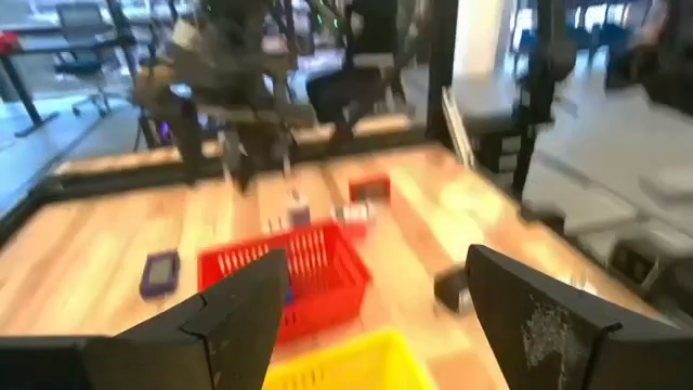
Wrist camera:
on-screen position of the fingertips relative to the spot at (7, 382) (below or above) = Above.
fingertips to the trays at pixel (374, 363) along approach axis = 12cm.
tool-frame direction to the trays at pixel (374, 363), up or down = Down.
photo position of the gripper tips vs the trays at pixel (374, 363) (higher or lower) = Higher.
